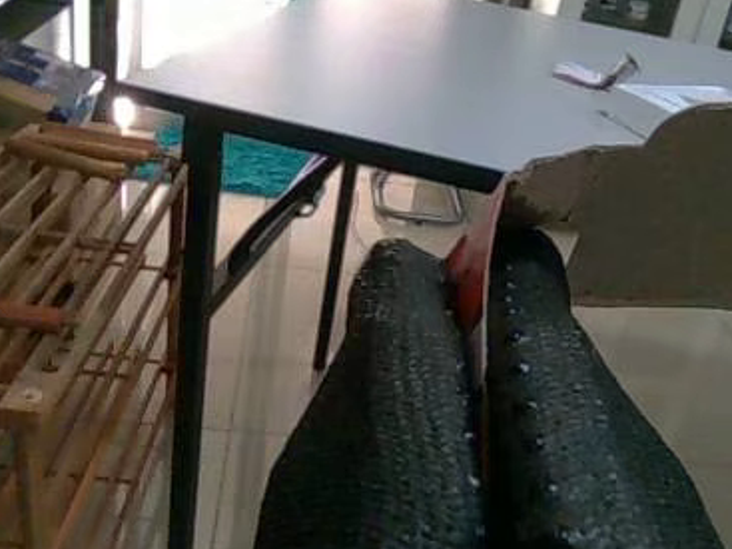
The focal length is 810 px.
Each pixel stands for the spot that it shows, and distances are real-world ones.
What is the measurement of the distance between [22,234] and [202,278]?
27.6cm

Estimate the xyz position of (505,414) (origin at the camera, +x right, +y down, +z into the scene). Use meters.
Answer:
(0.012, 0.011, 0.067)

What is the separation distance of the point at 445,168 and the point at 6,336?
446mm

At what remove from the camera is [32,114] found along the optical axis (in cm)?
122.3

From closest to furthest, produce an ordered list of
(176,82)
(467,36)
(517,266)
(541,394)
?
1. (541,394)
2. (517,266)
3. (176,82)
4. (467,36)

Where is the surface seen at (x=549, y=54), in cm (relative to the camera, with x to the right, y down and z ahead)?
(22.2, -26.5, 94.7)

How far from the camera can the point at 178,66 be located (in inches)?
28.11

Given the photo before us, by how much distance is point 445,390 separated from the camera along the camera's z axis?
0.220 feet

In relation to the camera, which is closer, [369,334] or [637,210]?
[369,334]

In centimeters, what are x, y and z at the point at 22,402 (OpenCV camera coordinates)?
(-28.0, 10.4, 67.5)

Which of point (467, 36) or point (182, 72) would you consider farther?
point (467, 36)

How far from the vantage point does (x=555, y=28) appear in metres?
1.065

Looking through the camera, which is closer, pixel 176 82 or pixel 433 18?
pixel 176 82

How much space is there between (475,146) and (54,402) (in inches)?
16.15

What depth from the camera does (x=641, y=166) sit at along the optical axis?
0.333ft

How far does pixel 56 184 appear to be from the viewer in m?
1.064

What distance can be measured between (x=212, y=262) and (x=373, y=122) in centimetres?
22.1

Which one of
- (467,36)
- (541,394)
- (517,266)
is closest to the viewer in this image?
(541,394)

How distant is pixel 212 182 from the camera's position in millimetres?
728

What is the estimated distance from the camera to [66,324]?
0.756 m

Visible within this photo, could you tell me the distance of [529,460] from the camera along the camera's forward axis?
0.062 metres

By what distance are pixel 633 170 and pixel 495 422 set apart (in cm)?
4.9
